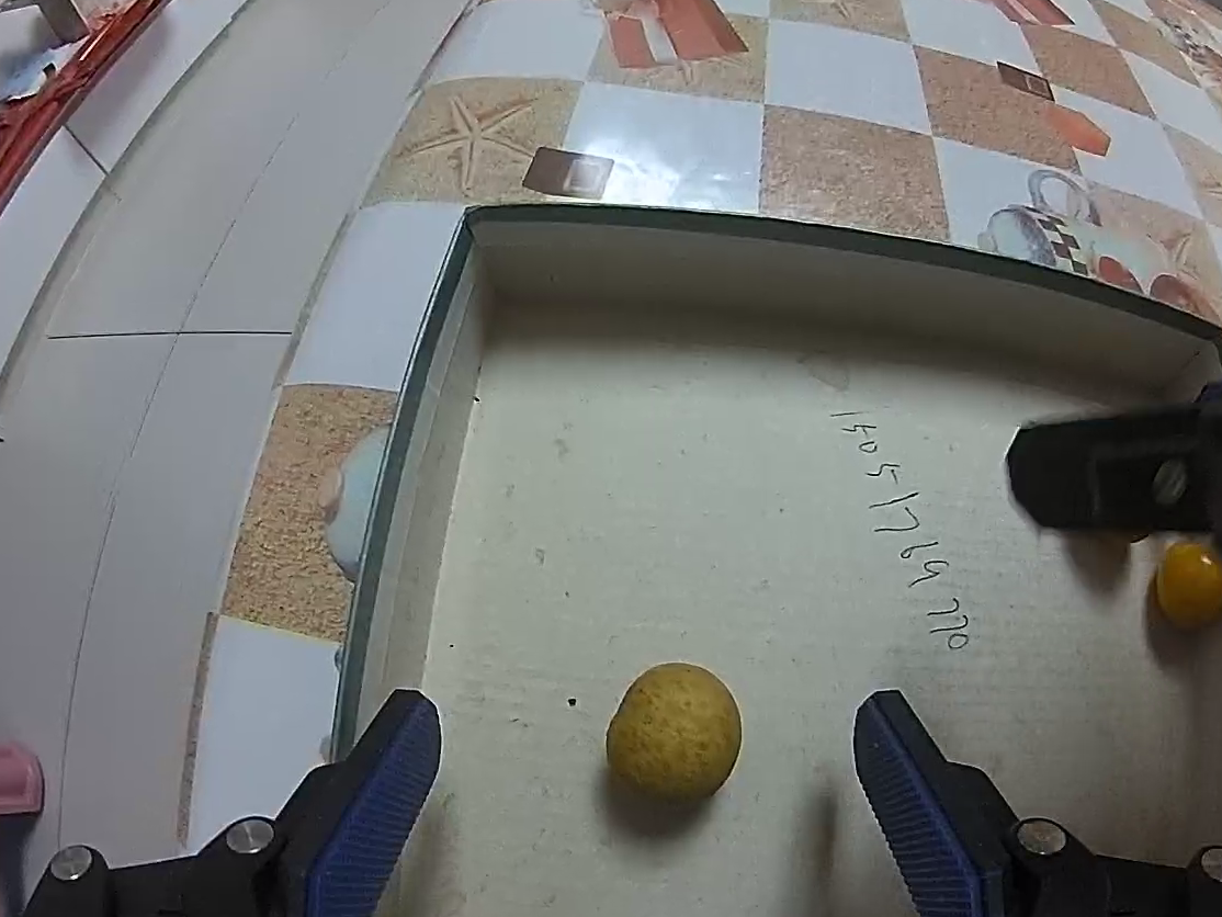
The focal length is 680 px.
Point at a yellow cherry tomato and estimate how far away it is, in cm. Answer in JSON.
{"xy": [1197, 585], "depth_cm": 12.8}
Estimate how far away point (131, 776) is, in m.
0.67
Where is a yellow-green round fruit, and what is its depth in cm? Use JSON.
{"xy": [672, 743], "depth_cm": 11.5}
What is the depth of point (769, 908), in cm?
12.6
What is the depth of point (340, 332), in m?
0.17
